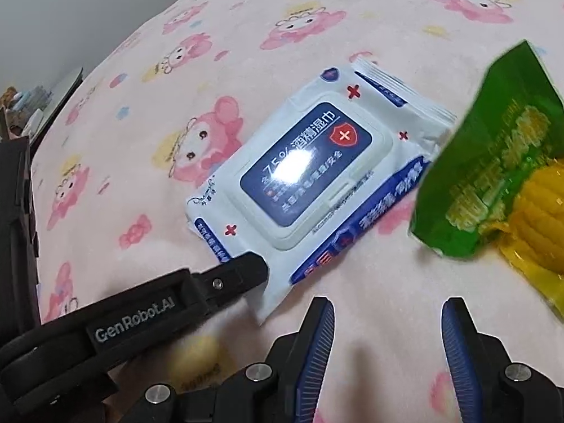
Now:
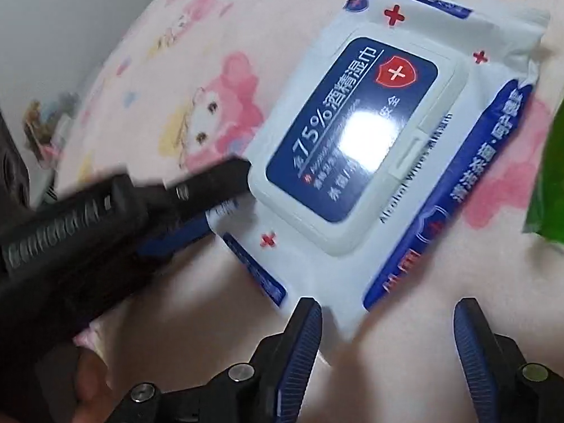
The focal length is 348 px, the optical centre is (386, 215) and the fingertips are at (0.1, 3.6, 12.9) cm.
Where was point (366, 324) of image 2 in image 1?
[292, 294]
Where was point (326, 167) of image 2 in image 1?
[283, 188]
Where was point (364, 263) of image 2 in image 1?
[295, 256]
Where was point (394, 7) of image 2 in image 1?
[355, 85]
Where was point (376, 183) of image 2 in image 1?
[314, 206]
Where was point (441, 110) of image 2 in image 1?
[367, 167]
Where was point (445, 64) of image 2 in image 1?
[378, 136]
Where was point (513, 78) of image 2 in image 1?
[421, 155]
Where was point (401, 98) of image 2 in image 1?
[343, 154]
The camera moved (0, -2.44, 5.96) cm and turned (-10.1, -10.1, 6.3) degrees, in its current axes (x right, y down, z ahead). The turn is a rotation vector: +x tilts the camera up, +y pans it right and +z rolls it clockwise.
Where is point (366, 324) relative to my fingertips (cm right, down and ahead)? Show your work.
Same point in image 1: (292, 294)
Lens distortion: small
With the camera's turn undone = (292, 294) rotated by (10.1, 10.1, -6.3) degrees = (362, 236)
Disparity in y = 236 - 324 = -88 px
Pixels from centre = 236 - 215 = 21 px
Depth = (focal length * move down - pixels from centre * move ahead) / disparity = (348 * (-2.44) - 21 * 5.96) / (-88) = (-849.12 - 125.16) / (-88) = -974.28 / (-88) = 11.1 cm
Right of the camera = (x - centre x) * depth / focal length = (366 - 386) * 11.1 / 348 = -0.6 cm
Down from the camera = (y - centre y) * depth / focal length = (324 - 215) * 11.1 / 348 = 3.5 cm
From the fingertips = (right, down, depth) - fingertips = (-0.6, 3.5, 11.1) - (0.1, 3.6, 12.9) = (-0.7, -0.1, -1.8) cm
Between the fingers? yes
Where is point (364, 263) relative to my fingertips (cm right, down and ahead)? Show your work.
Same point in image 1: (295, 256)
Lens distortion: small
With the camera's turn undone = (295, 256) rotated by (10.1, 10.1, -6.3) degrees = (360, 200)
Disparity in y = 200 - 263 = -63 px
Pixels from centre = 200 - 215 = -15 px
Depth = (focal length * move down - pixels from centre * move ahead) / disparity = (348 * (-2.44) - (-15) * 5.96) / (-63) = (-849.12 - (-89.4)) / (-63) = -759.72 / (-63) = 12.1 cm
Right of the camera = (x - centre x) * depth / focal length = (364 - 386) * 12.1 / 348 = -0.8 cm
Down from the camera = (y - centre y) * depth / focal length = (263 - 215) * 12.1 / 348 = 1.7 cm
From the fingertips = (right, down, depth) - fingertips = (-0.8, 1.7, 12.1) - (0.1, 3.6, 12.9) = (-0.9, -1.9, -0.8) cm
Between the fingers? no
